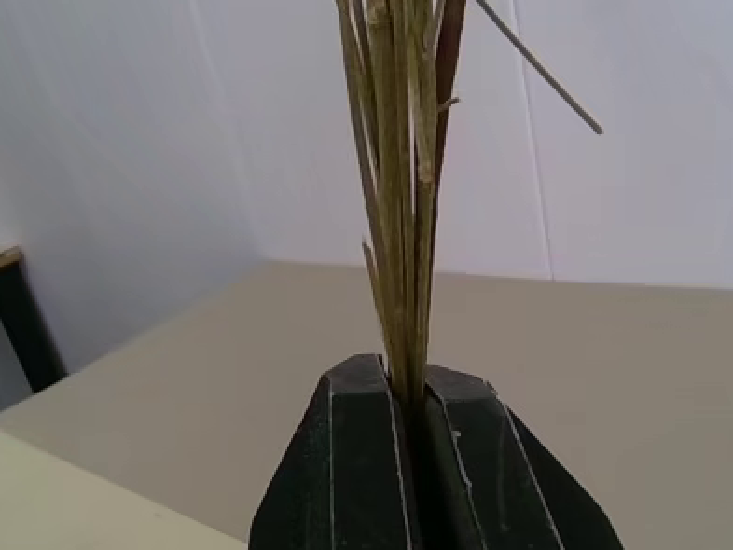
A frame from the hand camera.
(1) depth of the spot at x=345, y=368
Answer in cm.
Solution: 8.5 centimeters
(2) Of the two, the spot at x=398, y=198 and the spot at x=239, y=43, which one is farther back?
Solution: the spot at x=239, y=43
(3) Estimate the real-world distance between the spot at x=525, y=481 and the spot at x=345, y=368. Answer in cm.
Solution: 2.6 centimeters
